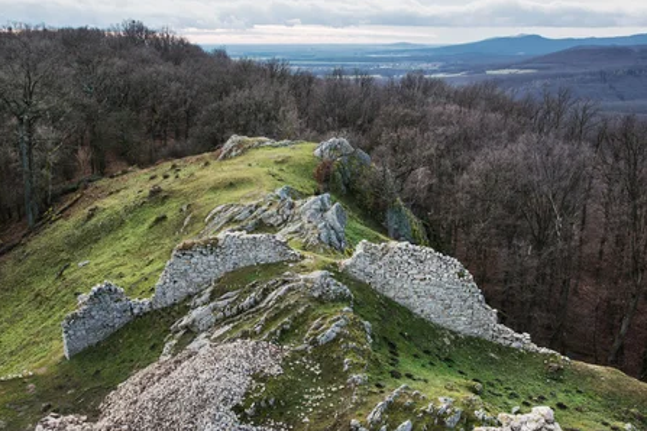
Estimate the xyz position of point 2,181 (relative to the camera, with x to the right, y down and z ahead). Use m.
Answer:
(-33.33, -3.54, 55.43)

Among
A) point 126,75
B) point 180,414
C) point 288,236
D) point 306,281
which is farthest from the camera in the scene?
point 126,75

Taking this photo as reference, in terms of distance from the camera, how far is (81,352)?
23186mm

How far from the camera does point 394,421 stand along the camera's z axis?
49.0 ft

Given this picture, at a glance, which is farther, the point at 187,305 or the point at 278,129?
the point at 278,129

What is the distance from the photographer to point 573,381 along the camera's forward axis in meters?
21.2

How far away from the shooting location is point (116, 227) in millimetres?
39907

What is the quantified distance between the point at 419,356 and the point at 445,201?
3195 cm

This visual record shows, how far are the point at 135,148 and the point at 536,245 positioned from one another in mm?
47050

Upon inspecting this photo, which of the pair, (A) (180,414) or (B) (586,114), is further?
(B) (586,114)

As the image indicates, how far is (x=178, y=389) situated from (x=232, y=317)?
404 cm

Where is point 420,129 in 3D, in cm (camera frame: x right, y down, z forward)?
(1211, -1078, 7015)

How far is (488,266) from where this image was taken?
46.1 m

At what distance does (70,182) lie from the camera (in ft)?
186

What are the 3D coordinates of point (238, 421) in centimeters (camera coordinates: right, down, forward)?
(-255, 614, 1600)

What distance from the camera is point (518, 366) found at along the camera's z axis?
21676 mm

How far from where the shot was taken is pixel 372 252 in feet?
74.5

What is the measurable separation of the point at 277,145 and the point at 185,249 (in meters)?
29.3

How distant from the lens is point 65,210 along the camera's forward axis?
4792 cm

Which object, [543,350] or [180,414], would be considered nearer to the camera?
[180,414]

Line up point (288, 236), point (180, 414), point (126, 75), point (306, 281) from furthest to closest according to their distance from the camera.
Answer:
point (126, 75) → point (288, 236) → point (306, 281) → point (180, 414)

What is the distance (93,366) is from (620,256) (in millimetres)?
40014

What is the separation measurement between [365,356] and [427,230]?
115 feet
